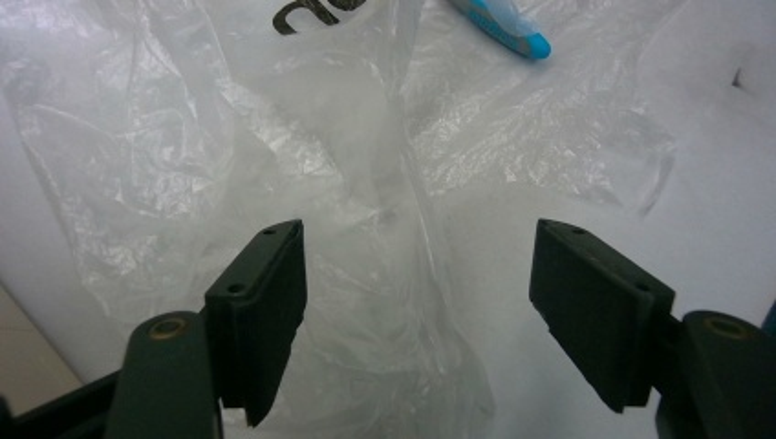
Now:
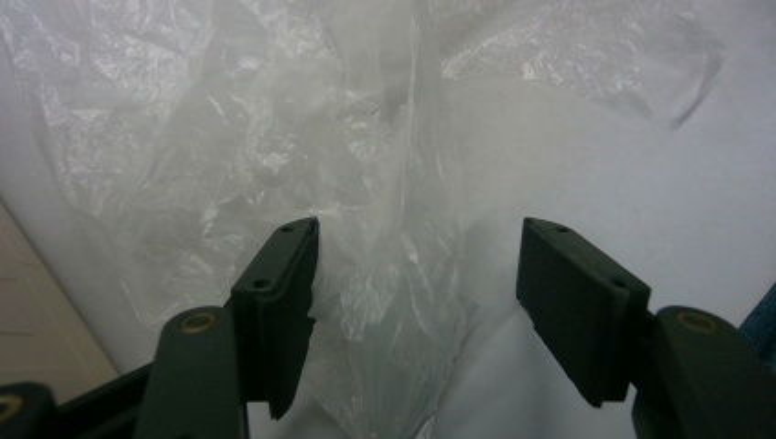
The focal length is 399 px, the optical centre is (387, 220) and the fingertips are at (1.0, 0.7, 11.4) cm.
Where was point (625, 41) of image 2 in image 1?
[589, 138]
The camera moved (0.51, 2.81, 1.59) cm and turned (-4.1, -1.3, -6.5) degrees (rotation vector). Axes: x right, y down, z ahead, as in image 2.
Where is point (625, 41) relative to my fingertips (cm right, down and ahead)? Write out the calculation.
Match in image 1: (589, 138)
Lens distortion: small
With the camera's turn undone = (589, 138) rotated by (4.1, 1.3, 6.5) degrees = (614, 131)
Parallax in y = 131 - 41 = 90 px
Pixels from centre = 131 - 220 = -89 px
Depth = (focal length * move down - pixels from centre * move ahead) / parallax = (399 * 2.81 - (-89) * 1.59) / 90 = (1121.19 - (-141.51)) / 90 = 1262.7 / 90 = 14.0 cm
Right of the camera = (x - centre x) * depth / focal length = (625 - 387) * 14.0 / 399 = 8.4 cm
Down from the camera = (y - centre y) * depth / focal length = (41 - 220) * 14.0 / 399 = -6.3 cm
From the fingertips = (right, down, depth) - fingertips = (8.4, -6.3, 14.0) - (1.0, 0.7, 11.4) = (7.4, -7.0, 2.6) cm
Between the fingers? no
